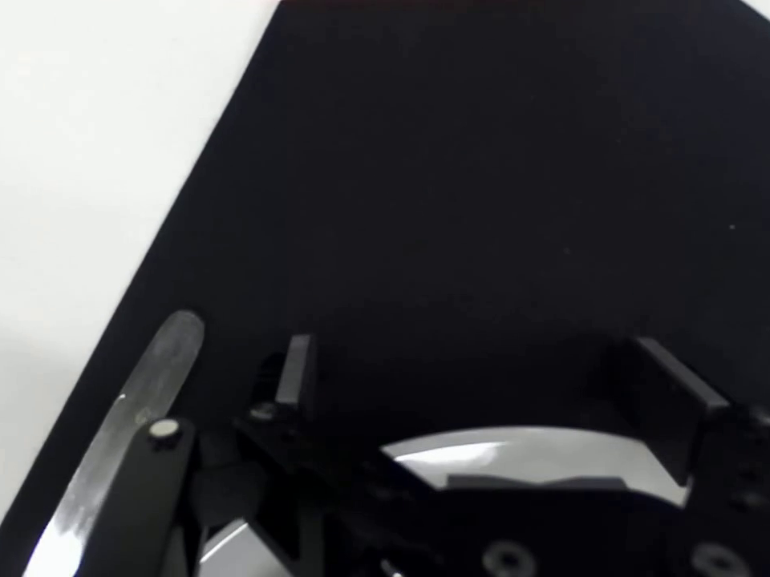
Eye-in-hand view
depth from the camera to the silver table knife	6.3 in
